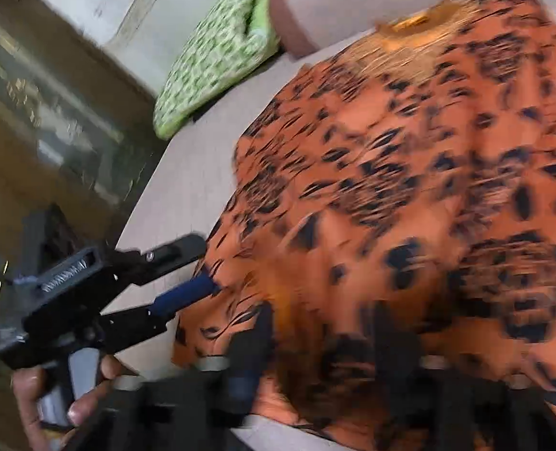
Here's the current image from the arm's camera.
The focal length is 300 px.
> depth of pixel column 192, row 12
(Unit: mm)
910
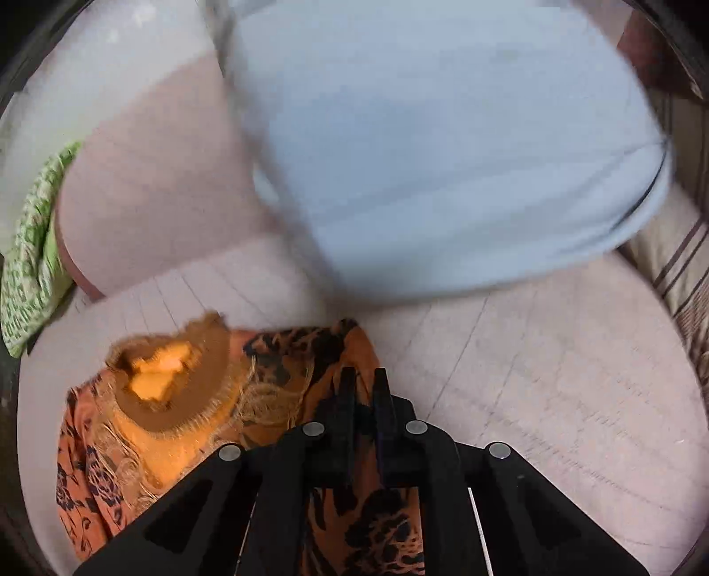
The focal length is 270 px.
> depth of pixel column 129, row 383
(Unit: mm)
193
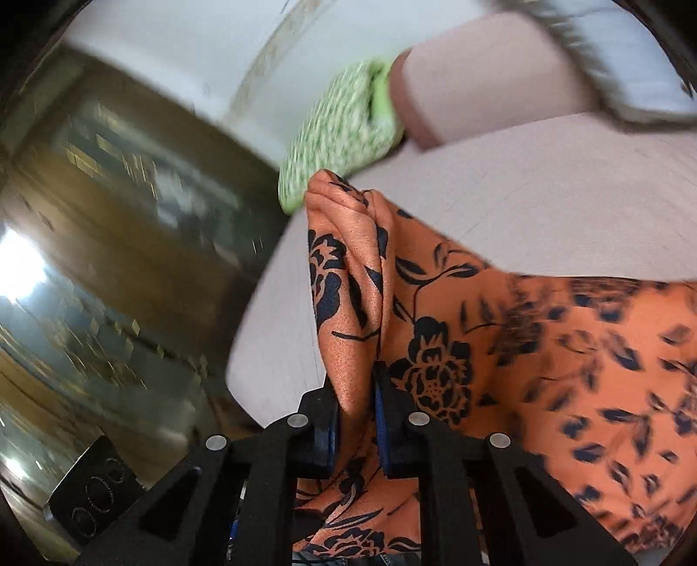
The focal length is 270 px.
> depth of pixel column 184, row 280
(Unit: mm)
1085
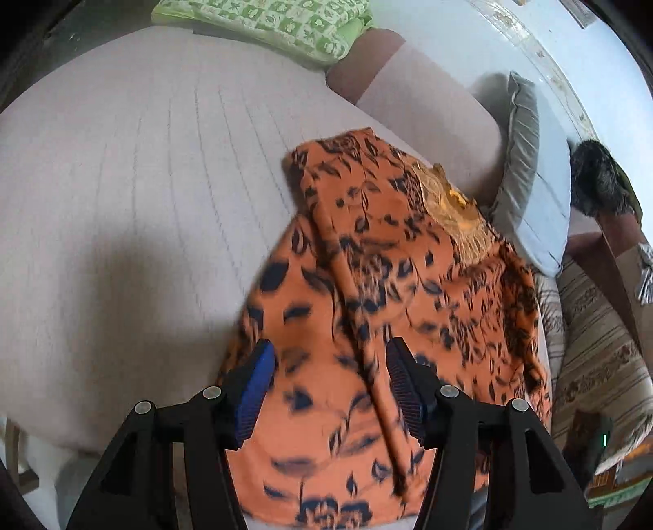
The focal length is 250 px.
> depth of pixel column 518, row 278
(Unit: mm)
392
